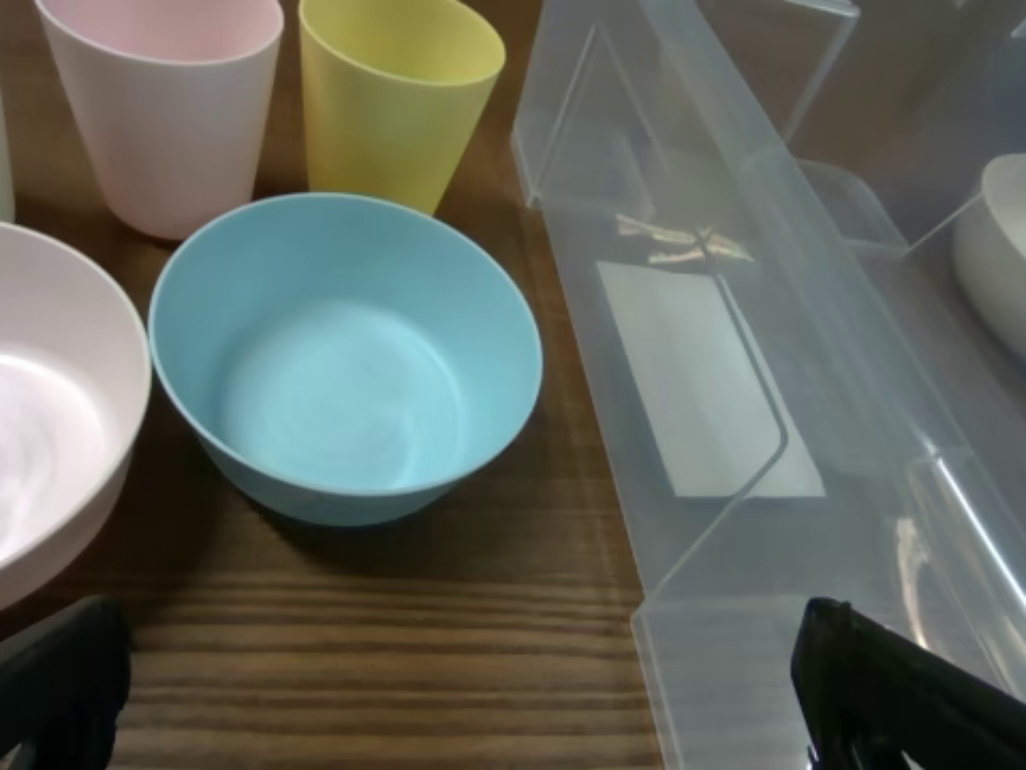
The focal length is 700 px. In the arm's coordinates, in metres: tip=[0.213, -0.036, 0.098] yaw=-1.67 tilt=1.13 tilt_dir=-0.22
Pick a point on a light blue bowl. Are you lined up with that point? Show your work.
Light blue bowl: pixel (347, 339)
Where the gripper would land if lowered vertically: (352, 767)
Error right in the picture ≈ -0.018 m
Error up in the picture ≈ 0.146 m
Picture right, in the arm's axes = (cos(yaw), sin(yaw)) = (cos(-1.67), sin(-1.67)) = (-0.099, -0.995)
Picture up, in the arm's axes = (-sin(yaw), cos(yaw)) = (0.995, -0.099)
Move = error right · picture right + error up · picture up = -0.018 · (-0.099, -0.995) + 0.146 · (0.995, -0.099) = (0.147, 0.003) m
Goal = tip + move = (0.213, -0.036) + (0.147, 0.003) = (0.360, -0.033) m
Length of the move = √(0.147² + 0.003²) = 0.147 m
Lined up (within 0.02 m)? 0.147 ≥ 0.02, so no
